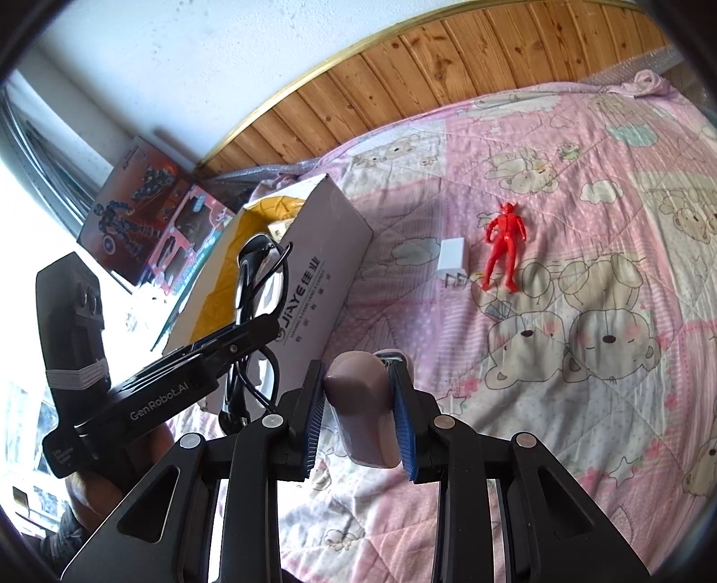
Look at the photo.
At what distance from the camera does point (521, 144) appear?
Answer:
32.3 centimeters
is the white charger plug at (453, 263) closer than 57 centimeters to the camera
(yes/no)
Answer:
yes
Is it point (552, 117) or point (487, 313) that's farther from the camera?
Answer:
point (552, 117)
